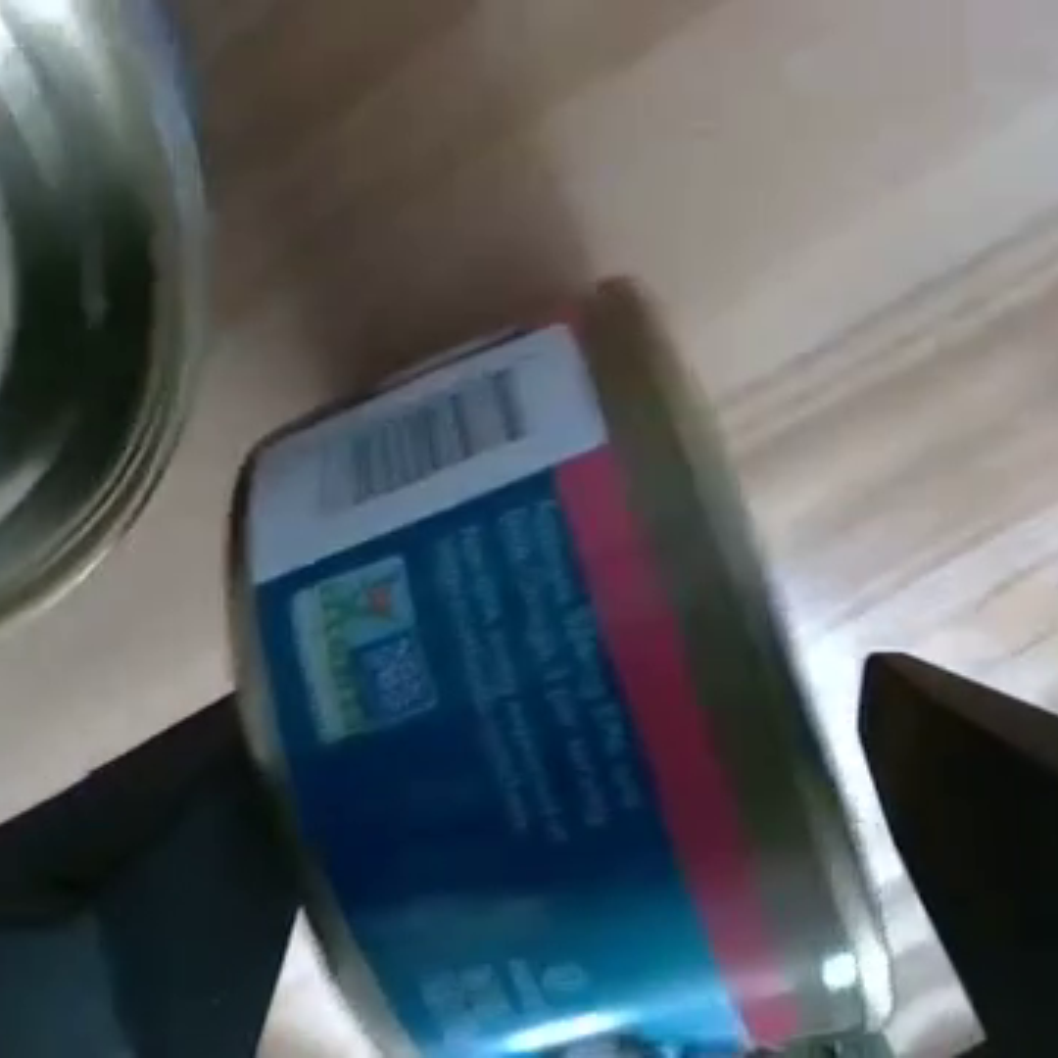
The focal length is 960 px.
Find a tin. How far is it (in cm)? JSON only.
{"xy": [533, 706], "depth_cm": 7.4}
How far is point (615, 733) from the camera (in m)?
0.073
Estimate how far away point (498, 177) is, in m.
0.127
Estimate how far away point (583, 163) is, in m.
0.128
